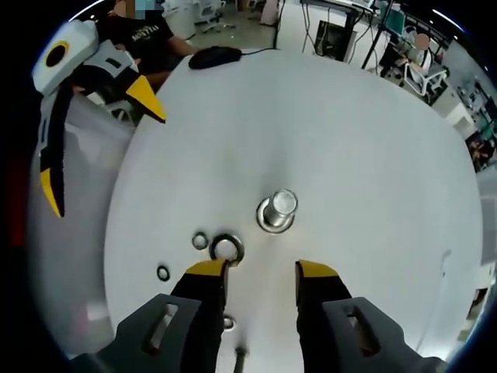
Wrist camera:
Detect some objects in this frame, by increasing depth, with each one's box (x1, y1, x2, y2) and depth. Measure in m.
- metal ring: [223, 314, 236, 332], 0.128 m
- metal ring: [256, 197, 294, 234], 0.150 m
- metal ring: [209, 233, 245, 267], 0.157 m
- black computer mouse: [189, 47, 242, 70], 0.233 m

